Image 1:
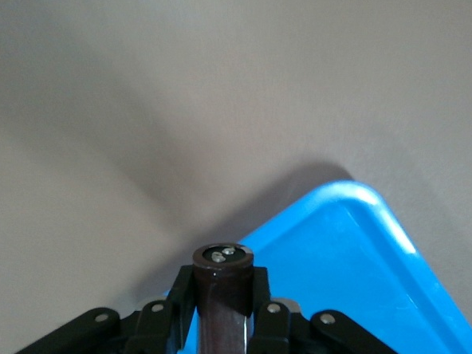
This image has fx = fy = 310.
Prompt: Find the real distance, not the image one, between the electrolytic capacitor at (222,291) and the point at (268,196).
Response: 4.8 inches

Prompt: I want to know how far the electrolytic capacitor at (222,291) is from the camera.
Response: 5.5 inches

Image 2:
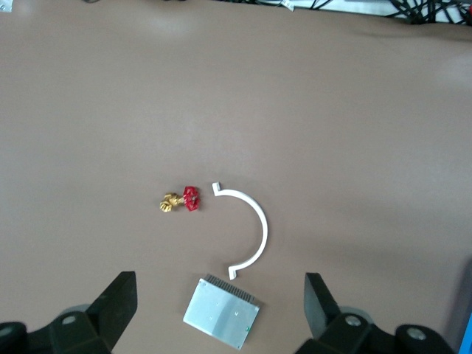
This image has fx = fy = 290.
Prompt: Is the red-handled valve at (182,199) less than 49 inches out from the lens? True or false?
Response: True

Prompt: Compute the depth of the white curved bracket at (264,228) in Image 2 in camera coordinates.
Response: 22.4 inches

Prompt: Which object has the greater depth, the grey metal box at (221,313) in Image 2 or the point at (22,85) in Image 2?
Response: The point at (22,85) in Image 2

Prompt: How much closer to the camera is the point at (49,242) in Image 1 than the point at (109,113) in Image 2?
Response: 14.3 inches

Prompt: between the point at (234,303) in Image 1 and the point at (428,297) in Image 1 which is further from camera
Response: The point at (428,297) in Image 1

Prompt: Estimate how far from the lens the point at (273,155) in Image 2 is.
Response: 22.7 inches

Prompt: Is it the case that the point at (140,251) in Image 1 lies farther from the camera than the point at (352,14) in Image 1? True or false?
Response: True

